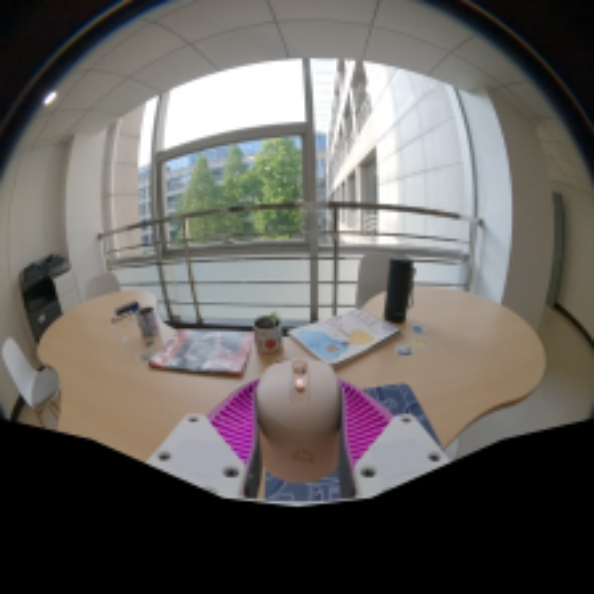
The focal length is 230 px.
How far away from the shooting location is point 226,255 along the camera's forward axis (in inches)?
78.41

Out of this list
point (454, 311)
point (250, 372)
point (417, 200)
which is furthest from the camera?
point (417, 200)

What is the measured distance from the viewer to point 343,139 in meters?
1.866

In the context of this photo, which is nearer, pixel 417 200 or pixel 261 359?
pixel 261 359

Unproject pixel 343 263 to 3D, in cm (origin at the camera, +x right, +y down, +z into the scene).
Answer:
(39.0, -27.5, 193.3)

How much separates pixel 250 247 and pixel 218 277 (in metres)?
0.411

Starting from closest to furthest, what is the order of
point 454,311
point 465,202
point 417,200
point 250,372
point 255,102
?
1. point 250,372
2. point 454,311
3. point 255,102
4. point 465,202
5. point 417,200

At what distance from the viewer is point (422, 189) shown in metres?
2.258

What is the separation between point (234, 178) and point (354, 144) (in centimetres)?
122.8

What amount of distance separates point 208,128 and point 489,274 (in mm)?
2881

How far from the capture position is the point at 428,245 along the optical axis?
1859 mm

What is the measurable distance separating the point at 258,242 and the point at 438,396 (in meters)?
1.817

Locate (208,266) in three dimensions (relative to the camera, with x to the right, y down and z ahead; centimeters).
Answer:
(-82.8, -27.6, 203.8)

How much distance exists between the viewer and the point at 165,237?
6.626 ft

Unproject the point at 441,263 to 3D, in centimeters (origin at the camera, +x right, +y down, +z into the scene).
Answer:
(132.2, -29.7, 181.9)

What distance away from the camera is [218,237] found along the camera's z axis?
1943mm

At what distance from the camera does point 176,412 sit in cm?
39.3

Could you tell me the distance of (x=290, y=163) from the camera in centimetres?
169.0

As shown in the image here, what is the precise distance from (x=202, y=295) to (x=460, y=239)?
2.524 meters

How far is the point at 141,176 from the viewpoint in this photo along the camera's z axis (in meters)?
2.013

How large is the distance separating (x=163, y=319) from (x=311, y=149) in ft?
7.520

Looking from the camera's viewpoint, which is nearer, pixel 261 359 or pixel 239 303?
pixel 261 359

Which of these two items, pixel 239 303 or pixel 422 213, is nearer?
pixel 422 213
